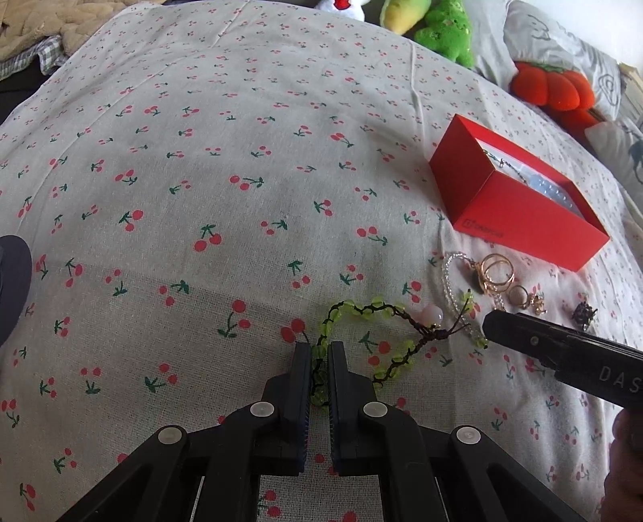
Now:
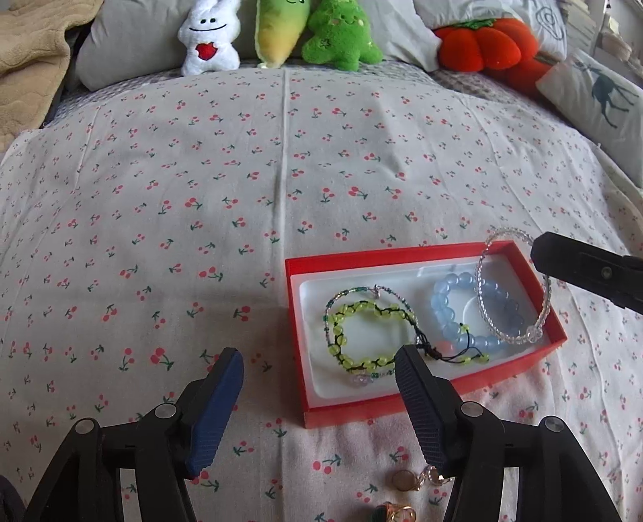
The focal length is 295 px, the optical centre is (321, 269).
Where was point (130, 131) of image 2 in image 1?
[281, 25]
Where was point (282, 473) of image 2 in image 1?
[444, 246]
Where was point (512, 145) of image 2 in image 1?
[563, 156]
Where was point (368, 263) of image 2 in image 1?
[496, 143]
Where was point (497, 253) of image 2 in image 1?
[561, 185]
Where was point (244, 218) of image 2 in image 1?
[395, 102]
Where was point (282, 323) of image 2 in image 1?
[430, 163]
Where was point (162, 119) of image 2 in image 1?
[314, 28]
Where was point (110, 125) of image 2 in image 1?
[260, 15]
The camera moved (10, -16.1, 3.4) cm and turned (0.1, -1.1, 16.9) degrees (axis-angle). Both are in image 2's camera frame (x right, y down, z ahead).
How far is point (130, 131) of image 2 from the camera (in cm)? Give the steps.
Match in image 1: (281, 25)
Lens distortion: too large to triangulate
Depth by eye ≈ 31.6 cm
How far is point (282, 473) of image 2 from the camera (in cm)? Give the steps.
Match in image 1: (444, 246)
Lens distortion: too large to triangulate
Depth by eye ≈ 14.6 cm
